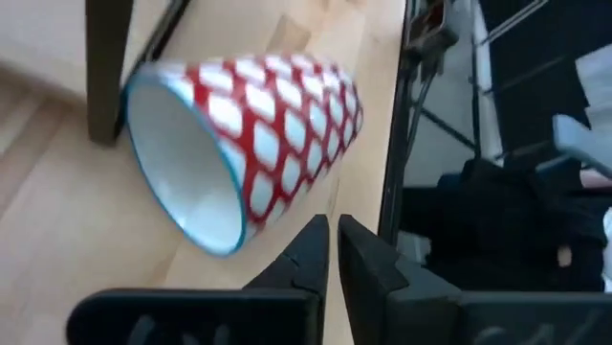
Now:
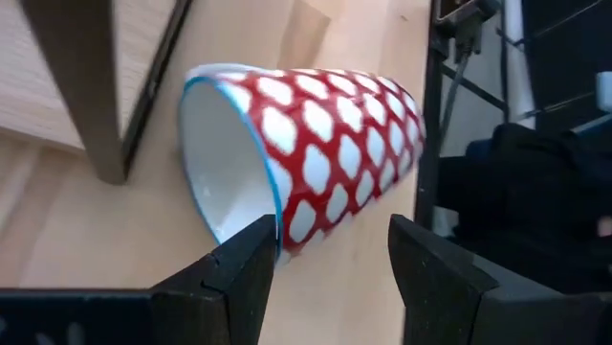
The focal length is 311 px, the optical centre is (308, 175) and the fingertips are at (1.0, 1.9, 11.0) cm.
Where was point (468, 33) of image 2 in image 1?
[432, 58]
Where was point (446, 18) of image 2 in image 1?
[414, 44]
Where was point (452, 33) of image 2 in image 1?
[420, 58]
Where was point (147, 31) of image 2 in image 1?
[150, 13]
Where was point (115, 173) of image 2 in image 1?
[106, 134]
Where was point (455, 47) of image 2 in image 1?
[422, 70]
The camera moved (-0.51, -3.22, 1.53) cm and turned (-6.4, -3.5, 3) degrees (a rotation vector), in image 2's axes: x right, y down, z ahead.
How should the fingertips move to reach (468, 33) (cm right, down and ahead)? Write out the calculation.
In image 1: (432, 58)
Lens distortion: small
Without the rotation = (432, 58) rotated by (6.4, 3.5, -3) degrees = (454, 5)
Parallax in y = 5 − 33 = -28 px
Pixels from centre = 5 − 175 = -170 px
Depth = (focal length × move down − pixels from centre × move ahead) ÷ parallax = (311 × (-3.22) − (-170) × 1.53) ÷ (-28) = (-1001.42 − (-260.1)) ÷ (-28) = -741.32 ÷ (-28) = 26.5 cm
Right of the camera ≈ 13.9 cm
Down from the camera ≈ -12.2 cm
Offset = (right, down, depth) − fingertips = (13.9, -12.2, 26.5) − (1.0, 1.9, 11.0) = (12.9, -14.1, 15.5) cm
Between the fingers? no
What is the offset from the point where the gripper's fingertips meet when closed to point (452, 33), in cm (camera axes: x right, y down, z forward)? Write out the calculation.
In image 1: (420, 58)
Lens distortion: small
Without the rotation = (420, 58) rotated by (6.4, 3.5, -3) degrees = (441, 6)
Parallax in y = 6 − 33 = -27 px
Pixels from centre = 6 − 175 = -169 px
Depth = (focal length × move down − pixels from centre × move ahead) ÷ parallax = (311 × (-3.22) − (-169) × 1.53) ÷ (-27) = (-1001.42 − (-258.57)) ÷ (-27) = -742.85 ÷ (-27) = 27.5 cm
Right of the camera ≈ 12.9 cm
Down from the camera ≈ -12.7 cm
Offset = (right, down, depth) − fingertips = (12.9, -12.7, 27.5) − (1.0, 1.9, 11.0) = (11.9, -14.6, 16.5) cm
Between the fingers? no
